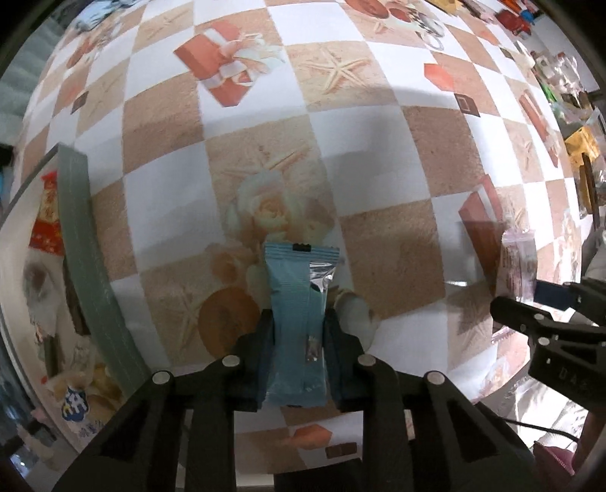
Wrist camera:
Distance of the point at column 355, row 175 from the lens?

12.7 cm

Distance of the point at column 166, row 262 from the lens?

12.6 cm

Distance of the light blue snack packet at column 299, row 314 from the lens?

11.3 cm

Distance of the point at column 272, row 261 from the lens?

11.6 cm

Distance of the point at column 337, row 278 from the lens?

13.2 cm

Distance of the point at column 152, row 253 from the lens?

12.5 cm

